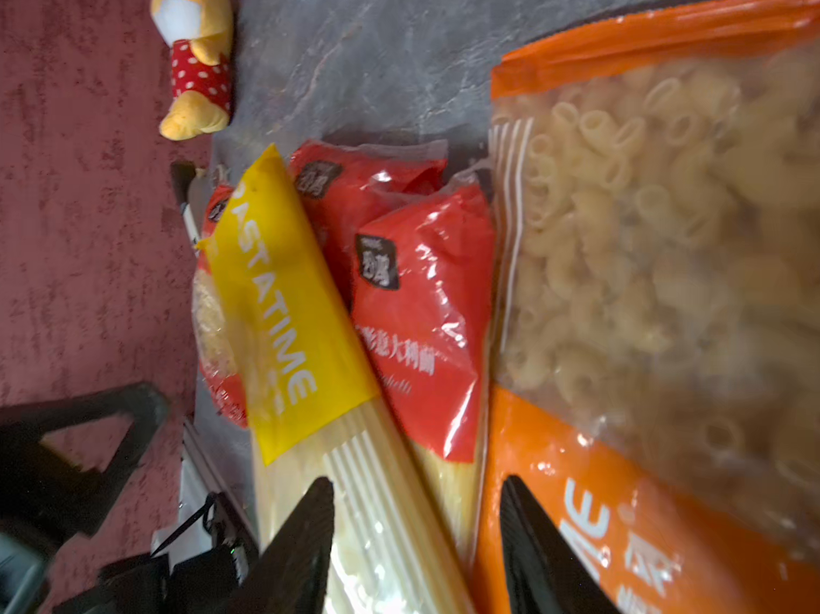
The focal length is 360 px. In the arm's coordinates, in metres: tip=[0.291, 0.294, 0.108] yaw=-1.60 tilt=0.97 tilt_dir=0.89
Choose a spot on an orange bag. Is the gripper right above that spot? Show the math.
Orange bag: at (685, 258)
Spot straight below the gripper: (529, 444)
Offset right in the picture ≈ 0.048 m
Offset up in the picture ≈ 0.058 m
Picture right, in the arm's axes = (cos(yaw), sin(yaw)) = (cos(-1.60), sin(-1.60)) = (-0.029, -1.000)
Picture up, in the arm's axes = (-sin(yaw), cos(yaw)) = (1.000, -0.029)
Move = offset right × picture right + offset up × picture up = 0.048 × (-0.029, -1.000) + 0.058 × (1.000, -0.029) = (0.057, -0.050) m
New position = tip + move = (0.291, 0.294) + (0.057, -0.050) = (0.348, 0.244) m
Distance to move = √(0.057² + (-0.050)²) = 0.076 m
Lined up (within 0.02 m)? 0.076 ≥ 0.02, so no
